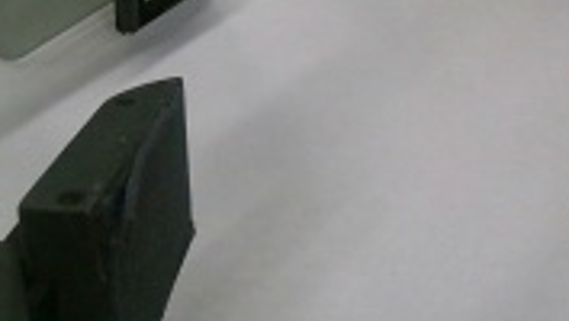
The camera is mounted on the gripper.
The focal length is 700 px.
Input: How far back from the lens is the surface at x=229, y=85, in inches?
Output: The camera is 6.5 in from the surface at x=229, y=85.
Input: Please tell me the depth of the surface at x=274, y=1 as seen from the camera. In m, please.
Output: I'd say 0.178 m.
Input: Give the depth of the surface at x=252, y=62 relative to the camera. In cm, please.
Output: 16.8 cm or so.
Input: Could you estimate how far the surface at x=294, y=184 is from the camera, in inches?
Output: The surface at x=294, y=184 sits about 6.2 in away.
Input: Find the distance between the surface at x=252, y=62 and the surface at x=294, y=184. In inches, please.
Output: About 1.3 in, straight-line.
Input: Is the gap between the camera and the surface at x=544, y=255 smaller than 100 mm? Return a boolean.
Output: False
